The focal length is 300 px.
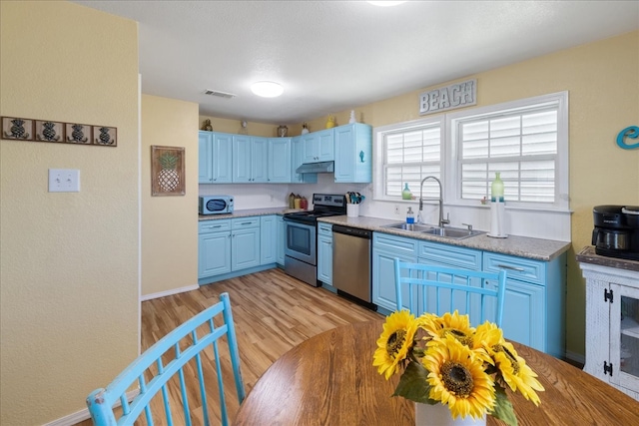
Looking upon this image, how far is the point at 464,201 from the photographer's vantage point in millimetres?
2988

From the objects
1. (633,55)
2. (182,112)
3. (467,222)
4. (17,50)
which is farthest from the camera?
(182,112)

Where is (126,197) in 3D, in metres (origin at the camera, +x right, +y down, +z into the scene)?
(-1.21, -0.10, 1.90)

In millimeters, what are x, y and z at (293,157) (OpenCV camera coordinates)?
(-420, -887, 4820)

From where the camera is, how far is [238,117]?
15.3 ft

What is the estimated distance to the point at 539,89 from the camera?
2.46m

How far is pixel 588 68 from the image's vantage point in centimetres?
222

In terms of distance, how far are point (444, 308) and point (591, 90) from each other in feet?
6.38

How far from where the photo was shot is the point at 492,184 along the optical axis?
8.70ft

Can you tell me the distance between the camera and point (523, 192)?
2.64 meters

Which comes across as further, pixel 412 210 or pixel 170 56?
pixel 412 210

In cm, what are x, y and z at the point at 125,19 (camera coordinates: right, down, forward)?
(-120, -120, 188)

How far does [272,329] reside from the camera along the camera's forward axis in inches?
110

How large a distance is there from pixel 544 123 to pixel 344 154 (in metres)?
2.05

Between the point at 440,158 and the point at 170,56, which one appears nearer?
the point at 170,56

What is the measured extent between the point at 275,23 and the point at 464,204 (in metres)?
2.28

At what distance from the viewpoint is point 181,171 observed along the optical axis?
12.0 feet

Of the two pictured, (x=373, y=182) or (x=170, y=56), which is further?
(x=373, y=182)

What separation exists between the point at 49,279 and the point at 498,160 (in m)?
3.42

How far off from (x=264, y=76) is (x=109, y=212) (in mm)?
1831

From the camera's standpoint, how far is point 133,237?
194cm

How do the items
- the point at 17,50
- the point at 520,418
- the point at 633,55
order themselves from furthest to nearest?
1. the point at 633,55
2. the point at 17,50
3. the point at 520,418

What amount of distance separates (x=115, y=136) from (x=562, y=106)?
318 centimetres
